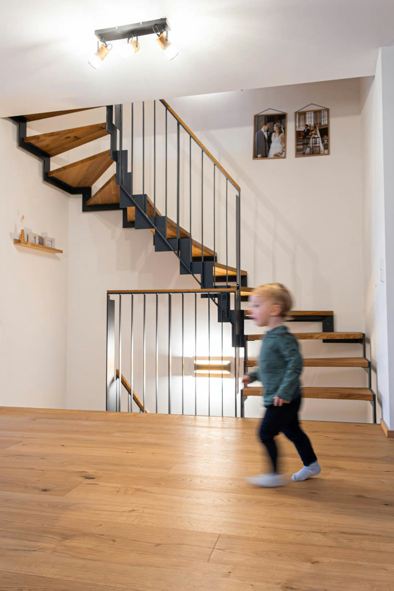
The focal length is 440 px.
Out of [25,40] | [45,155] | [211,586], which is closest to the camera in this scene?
[211,586]

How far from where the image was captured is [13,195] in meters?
4.19

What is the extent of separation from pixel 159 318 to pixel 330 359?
2.04 m

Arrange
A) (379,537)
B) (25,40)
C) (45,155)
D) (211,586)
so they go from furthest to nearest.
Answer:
(45,155)
(25,40)
(379,537)
(211,586)

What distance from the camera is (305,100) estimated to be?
4990mm

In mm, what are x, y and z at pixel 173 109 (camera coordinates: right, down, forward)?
(-286, -2266, 5387)

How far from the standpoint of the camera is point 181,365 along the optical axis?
5.40 m

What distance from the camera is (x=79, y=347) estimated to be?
17.8 feet

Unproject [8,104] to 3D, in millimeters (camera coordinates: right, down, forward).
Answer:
(-1545, -1562, 3588)

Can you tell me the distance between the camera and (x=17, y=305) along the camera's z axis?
168 inches

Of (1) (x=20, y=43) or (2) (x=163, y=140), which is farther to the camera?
(2) (x=163, y=140)

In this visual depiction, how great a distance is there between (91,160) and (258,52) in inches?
89.2

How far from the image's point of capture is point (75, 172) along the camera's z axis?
4.87 metres

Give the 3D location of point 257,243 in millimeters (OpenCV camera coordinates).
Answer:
(695, -597, 5070)

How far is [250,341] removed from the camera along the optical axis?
5018mm

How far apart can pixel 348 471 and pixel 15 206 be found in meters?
3.66

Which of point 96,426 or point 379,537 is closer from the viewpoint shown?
point 379,537

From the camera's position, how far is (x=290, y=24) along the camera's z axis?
2.57 metres

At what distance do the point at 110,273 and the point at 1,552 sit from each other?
13.8 ft

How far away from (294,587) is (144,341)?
7.75 feet

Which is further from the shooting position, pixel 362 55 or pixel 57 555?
pixel 362 55

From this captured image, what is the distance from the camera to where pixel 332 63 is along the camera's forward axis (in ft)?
9.90

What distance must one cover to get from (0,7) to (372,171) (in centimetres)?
275
